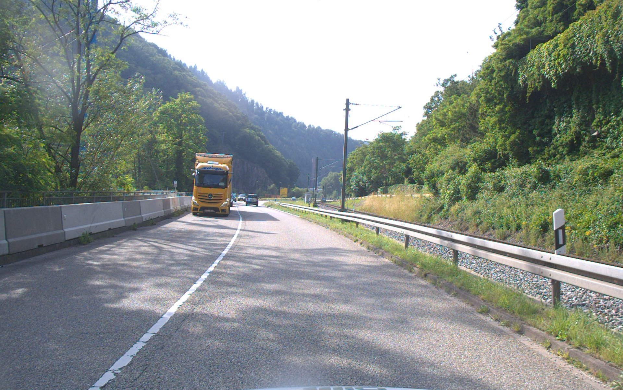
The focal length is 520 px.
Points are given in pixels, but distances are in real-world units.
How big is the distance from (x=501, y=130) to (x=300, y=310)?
99.7ft

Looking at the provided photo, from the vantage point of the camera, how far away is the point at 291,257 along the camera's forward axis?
43.3 ft

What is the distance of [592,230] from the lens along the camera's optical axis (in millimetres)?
15427

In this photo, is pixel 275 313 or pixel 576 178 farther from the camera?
pixel 576 178

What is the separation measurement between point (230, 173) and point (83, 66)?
13.2 m

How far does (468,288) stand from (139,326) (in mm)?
4952

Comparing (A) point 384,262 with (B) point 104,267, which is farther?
(A) point 384,262

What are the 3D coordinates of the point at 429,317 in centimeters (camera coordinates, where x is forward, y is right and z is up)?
(673, 145, -154)

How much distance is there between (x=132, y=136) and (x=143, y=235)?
9094mm

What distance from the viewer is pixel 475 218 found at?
87.2ft

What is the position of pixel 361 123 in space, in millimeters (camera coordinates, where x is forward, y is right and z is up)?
(35059, 3034, 4347)

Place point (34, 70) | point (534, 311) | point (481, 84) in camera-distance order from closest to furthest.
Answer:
point (534, 311)
point (34, 70)
point (481, 84)

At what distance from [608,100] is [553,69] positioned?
2999 mm

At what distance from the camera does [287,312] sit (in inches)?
270

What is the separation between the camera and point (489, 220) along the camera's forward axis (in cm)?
2439

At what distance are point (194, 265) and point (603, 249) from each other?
11.4 meters

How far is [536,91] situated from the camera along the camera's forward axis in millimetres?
32104

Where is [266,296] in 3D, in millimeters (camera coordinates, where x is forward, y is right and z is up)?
(7971, -760, -1519)

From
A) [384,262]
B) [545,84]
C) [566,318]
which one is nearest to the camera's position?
[566,318]

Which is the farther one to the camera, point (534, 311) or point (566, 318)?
point (534, 311)

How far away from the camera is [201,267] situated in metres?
11.2

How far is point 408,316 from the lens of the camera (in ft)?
22.4

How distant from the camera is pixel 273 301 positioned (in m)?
7.68
